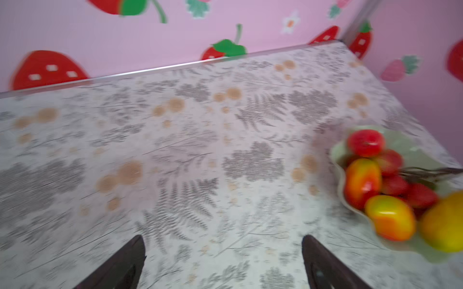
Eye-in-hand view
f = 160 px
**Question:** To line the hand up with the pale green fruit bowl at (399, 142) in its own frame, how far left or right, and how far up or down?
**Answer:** 358 mm to the right / 47 mm down

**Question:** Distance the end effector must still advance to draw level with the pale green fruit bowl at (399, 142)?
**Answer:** ~235 mm

